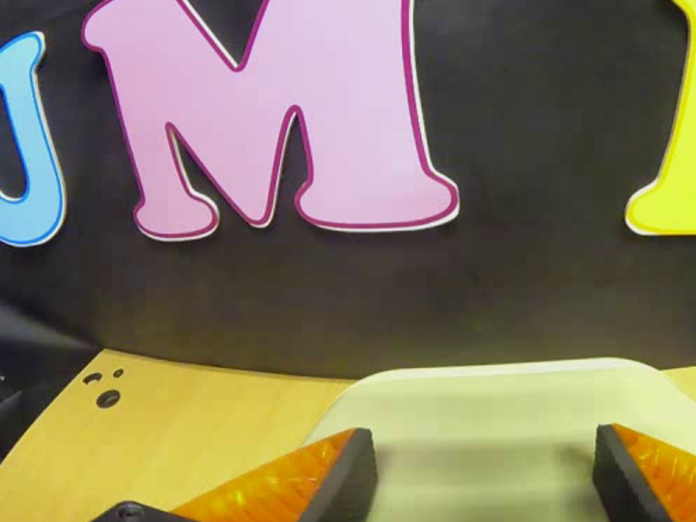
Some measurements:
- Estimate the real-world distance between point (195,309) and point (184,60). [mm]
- 360 mm
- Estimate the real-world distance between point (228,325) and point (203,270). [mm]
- 111 mm
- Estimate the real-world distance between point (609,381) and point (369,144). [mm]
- 271 mm
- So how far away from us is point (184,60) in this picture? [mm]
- Its depth is about 346 mm.
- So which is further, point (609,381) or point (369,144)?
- Point (369,144) is the farther one.
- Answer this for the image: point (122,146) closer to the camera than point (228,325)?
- Yes
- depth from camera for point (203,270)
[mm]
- Around 519 mm.
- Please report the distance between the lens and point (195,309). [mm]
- 585 mm, roughly.
